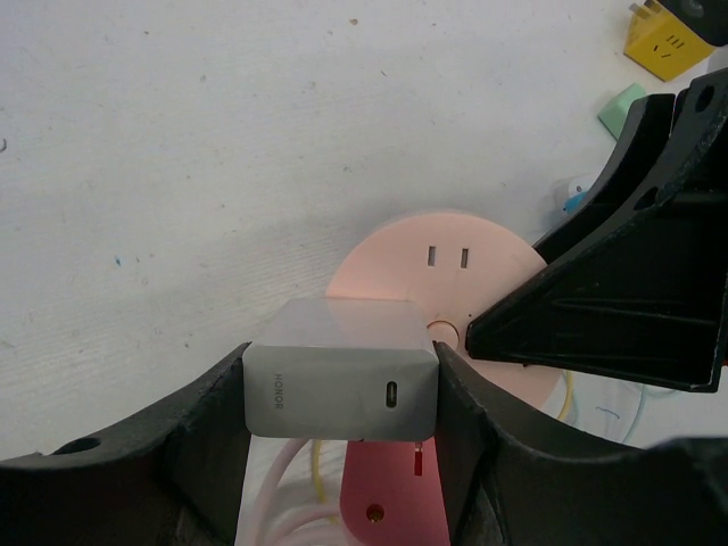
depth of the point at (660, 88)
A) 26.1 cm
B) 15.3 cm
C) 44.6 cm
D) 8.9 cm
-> C
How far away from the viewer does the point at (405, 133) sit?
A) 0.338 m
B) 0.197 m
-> A
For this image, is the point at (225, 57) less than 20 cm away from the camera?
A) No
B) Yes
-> A
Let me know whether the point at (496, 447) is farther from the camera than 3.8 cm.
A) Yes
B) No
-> A
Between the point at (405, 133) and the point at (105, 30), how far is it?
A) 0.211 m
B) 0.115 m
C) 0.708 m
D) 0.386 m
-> A
